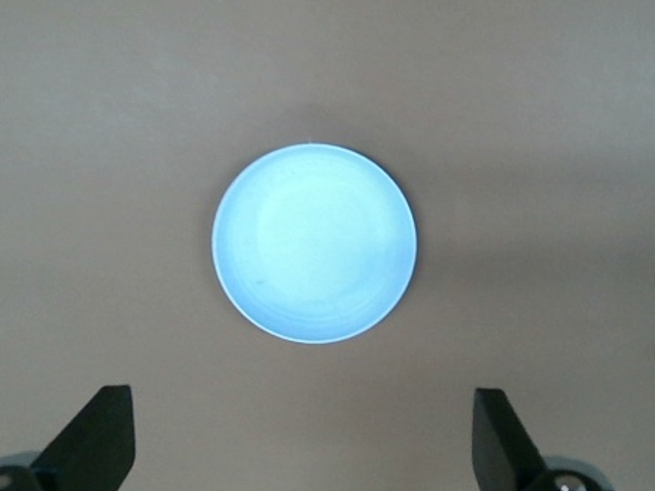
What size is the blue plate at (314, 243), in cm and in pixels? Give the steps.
Real size ≈ 20.2 cm
Edges: (212, 243), (417, 243)
Size in pixels = 417 - 212 = 205 px
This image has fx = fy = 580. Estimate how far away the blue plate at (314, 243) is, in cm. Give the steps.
Depth = focal length * real size / size in pixels = 580 * 20.2 / 205 = 57.2 cm
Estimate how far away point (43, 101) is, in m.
0.573
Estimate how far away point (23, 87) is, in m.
0.571
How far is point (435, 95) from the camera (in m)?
0.574
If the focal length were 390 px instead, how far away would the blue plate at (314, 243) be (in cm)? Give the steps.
Depth = focal length * real size / size in pixels = 390 * 20.2 / 205 = 38.4 cm
